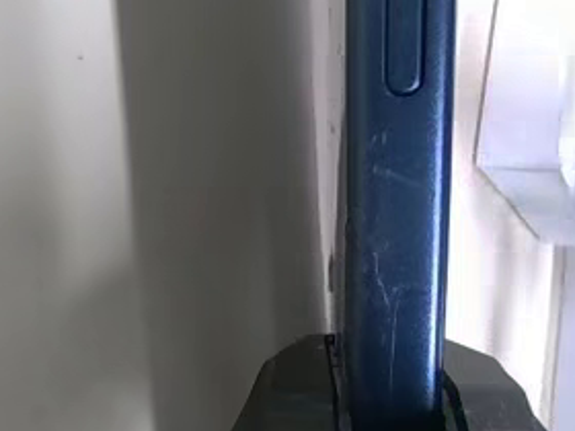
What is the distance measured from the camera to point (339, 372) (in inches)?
3.17

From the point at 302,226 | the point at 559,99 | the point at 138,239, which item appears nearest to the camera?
the point at 138,239

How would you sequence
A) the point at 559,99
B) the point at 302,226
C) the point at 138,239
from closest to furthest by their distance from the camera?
1. the point at 138,239
2. the point at 302,226
3. the point at 559,99

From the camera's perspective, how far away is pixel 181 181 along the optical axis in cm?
11.2

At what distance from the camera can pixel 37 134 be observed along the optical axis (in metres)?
0.09

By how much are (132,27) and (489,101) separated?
0.14 m

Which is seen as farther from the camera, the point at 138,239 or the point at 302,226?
the point at 302,226

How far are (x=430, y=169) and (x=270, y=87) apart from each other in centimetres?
5.8

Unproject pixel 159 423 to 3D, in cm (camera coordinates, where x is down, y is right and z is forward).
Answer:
(2.9, -1.7, 10.8)

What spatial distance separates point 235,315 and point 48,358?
35mm

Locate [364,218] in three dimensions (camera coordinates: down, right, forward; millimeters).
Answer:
(0, 7, 75)

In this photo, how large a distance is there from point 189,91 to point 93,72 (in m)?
0.02

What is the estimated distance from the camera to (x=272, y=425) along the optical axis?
75 millimetres

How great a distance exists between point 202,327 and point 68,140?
0.114 ft

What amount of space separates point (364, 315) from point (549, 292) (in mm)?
262

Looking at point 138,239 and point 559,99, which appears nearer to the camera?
point 138,239

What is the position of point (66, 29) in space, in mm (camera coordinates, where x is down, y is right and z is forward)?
(-21, -25, 95)

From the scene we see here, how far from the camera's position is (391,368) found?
7.5 cm

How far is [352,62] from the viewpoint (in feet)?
0.25

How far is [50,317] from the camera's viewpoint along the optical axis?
92 millimetres

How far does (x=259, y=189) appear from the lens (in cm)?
12.7

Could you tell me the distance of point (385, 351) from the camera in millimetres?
75
